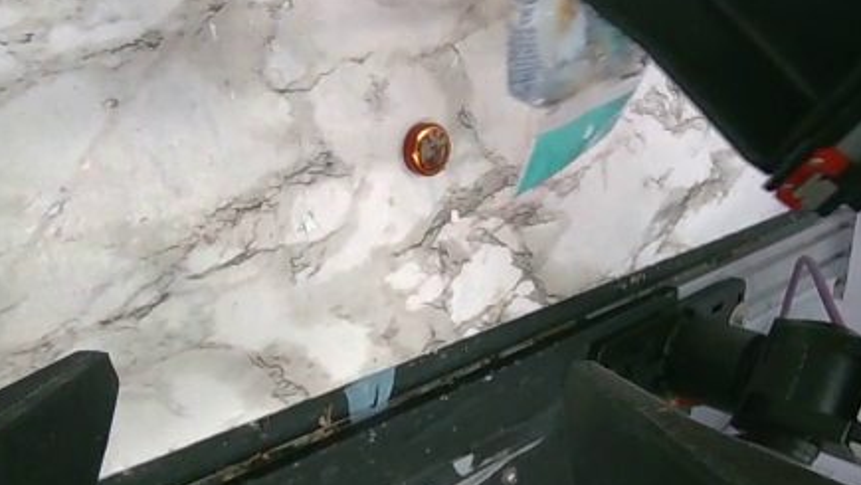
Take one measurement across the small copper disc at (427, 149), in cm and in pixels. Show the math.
True size ≈ 2.5 cm
Endpoints: (427, 123), (427, 175)
Apparent size = 175 - 123 = 52 px
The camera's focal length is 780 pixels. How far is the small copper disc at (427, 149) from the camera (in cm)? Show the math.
Distance from the camera = focal length · true size / apparent size = 780 · 2.5 / 52 = 37.5 cm
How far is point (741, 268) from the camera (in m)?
0.64
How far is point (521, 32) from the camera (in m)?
0.21
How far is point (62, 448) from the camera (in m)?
0.12
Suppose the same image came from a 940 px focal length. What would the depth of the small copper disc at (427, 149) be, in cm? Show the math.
Distance from the camera = focal length · true size / apparent size = 940 · 2.5 / 52 = 45.2 cm
